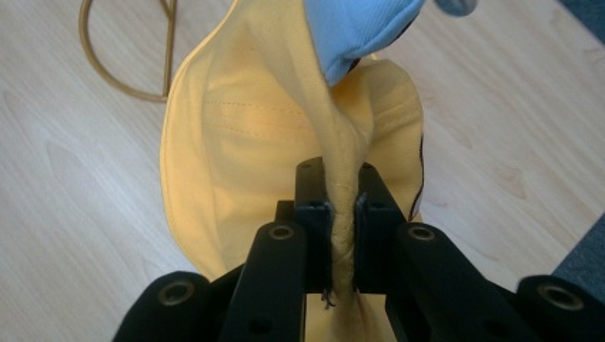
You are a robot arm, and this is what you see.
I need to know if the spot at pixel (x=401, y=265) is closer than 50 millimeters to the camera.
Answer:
No
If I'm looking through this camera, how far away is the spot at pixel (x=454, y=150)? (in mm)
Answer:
289
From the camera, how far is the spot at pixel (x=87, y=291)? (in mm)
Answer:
242
